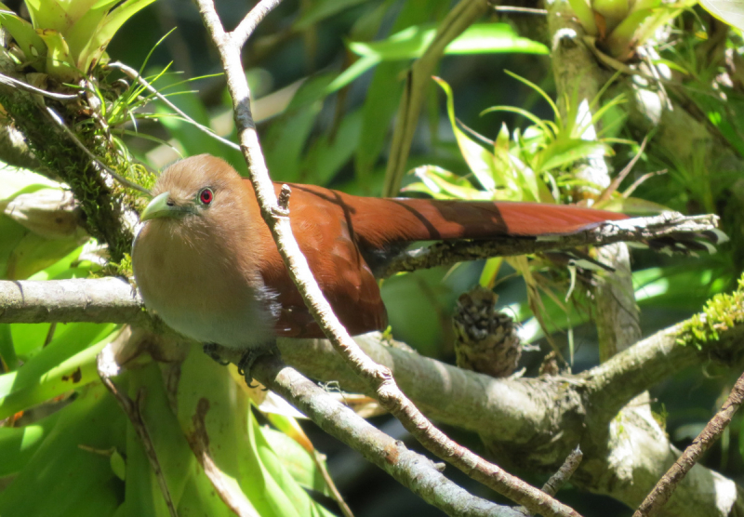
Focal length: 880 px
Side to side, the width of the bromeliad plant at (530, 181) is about 17.1 centimetres.
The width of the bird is 8.0 centimetres.
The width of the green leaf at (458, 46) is 2.3 centimetres.
